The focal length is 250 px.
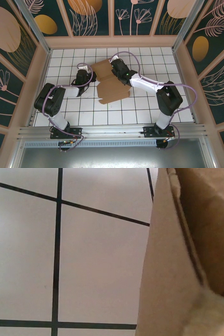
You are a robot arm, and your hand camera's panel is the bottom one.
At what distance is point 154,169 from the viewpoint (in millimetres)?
299

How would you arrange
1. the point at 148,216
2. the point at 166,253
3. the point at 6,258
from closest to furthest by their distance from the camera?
the point at 166,253
the point at 6,258
the point at 148,216

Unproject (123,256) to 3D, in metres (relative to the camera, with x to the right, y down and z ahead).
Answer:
(0.010, 0.004, 0.214)

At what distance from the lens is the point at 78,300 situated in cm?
17.7

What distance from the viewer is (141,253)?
225mm

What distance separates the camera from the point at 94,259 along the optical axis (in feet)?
0.654

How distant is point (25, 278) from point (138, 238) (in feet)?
0.350

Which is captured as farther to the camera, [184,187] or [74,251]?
[74,251]

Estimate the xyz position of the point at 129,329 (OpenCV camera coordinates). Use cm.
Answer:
(1.3, 5.7, 18.4)

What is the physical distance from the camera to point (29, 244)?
0.181 meters

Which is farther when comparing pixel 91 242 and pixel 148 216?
pixel 148 216

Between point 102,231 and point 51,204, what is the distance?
0.045 meters

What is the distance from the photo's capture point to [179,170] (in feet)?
0.251

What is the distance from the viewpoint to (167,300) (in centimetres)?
5.7

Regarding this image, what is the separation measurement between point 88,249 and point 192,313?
161 millimetres

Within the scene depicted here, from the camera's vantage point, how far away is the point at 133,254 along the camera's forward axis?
0.220 metres

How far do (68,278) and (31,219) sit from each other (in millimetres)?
51

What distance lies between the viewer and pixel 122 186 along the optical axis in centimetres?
25.7

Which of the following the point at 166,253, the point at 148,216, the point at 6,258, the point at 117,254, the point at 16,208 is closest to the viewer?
the point at 166,253

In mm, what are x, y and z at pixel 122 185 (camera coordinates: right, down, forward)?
(11, -67, 257)

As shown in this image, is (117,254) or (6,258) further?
(117,254)
